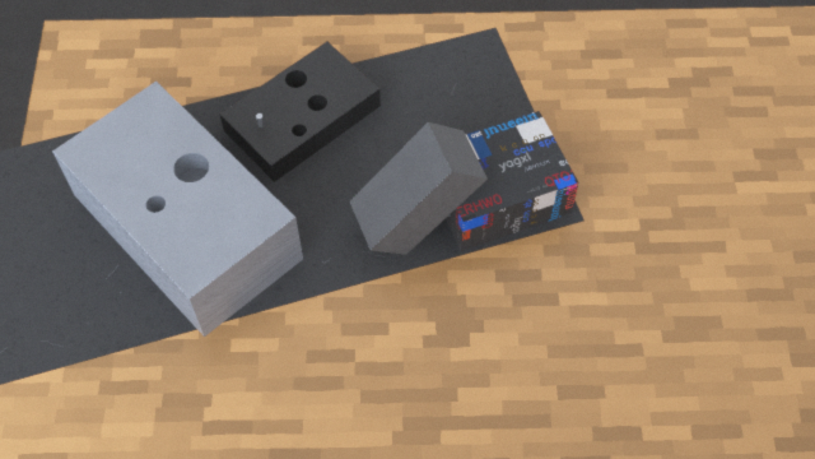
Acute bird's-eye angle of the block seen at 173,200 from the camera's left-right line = 47 degrees
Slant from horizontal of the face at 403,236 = 90 degrees
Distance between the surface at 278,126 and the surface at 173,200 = 0.137 m
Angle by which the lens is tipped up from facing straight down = 30 degrees
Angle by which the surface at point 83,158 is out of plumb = 90 degrees
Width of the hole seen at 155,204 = 0.016 m
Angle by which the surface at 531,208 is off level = 90 degrees
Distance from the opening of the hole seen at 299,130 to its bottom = 0.014 m
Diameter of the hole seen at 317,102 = 0.018 m
